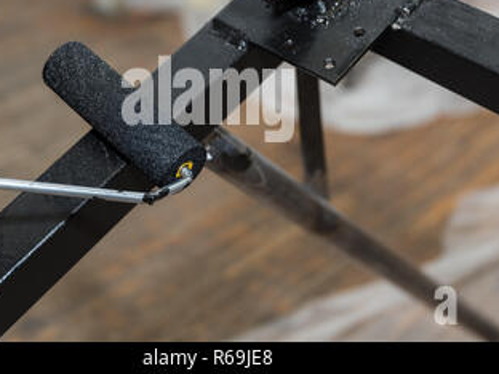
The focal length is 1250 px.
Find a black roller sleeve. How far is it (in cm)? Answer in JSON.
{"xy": [107, 119], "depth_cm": 73.0}
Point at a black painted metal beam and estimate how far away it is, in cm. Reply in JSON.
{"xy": [45, 226], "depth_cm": 72.2}
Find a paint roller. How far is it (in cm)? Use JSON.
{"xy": [103, 115], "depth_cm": 73.3}
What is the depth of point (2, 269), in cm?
70.7
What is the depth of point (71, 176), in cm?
73.3
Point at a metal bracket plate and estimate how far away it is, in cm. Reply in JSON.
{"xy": [327, 19], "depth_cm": 77.4}
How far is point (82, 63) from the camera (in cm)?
74.7
